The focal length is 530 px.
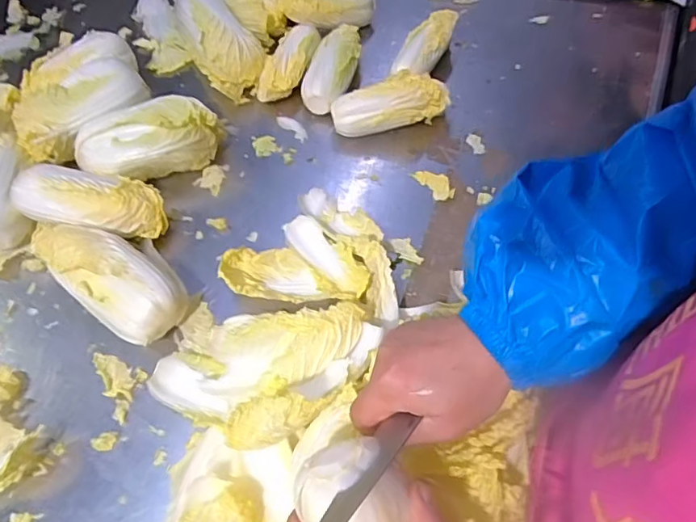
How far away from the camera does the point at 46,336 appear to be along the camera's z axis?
1.729 feet

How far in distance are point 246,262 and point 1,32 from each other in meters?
0.525

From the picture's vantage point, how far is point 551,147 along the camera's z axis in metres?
0.603

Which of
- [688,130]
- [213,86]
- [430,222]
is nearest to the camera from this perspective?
[688,130]

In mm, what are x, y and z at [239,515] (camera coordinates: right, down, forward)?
(-77, 181, 375)

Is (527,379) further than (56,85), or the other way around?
(56,85)

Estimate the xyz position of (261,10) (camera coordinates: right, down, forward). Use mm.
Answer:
(-107, -308, 646)

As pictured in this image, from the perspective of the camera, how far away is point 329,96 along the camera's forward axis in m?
0.622

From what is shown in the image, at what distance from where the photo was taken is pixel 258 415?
1.214 feet

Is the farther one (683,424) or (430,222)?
(430,222)

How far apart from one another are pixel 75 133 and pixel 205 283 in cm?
22.7

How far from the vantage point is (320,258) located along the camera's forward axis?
53.6cm

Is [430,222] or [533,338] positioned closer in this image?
[533,338]

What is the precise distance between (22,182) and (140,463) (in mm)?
300

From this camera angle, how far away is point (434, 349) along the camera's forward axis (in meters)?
0.323

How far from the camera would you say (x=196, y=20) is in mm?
626

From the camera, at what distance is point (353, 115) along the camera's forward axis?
1.966 feet

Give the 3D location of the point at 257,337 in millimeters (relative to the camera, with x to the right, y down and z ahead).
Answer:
(-79, 66, 456)

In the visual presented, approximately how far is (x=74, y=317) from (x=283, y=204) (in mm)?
245

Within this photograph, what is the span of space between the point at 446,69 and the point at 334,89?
0.503 feet

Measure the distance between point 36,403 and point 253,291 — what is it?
0.749ft

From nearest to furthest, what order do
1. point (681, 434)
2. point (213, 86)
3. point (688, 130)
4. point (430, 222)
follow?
point (681, 434) → point (688, 130) → point (430, 222) → point (213, 86)

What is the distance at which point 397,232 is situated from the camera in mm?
557
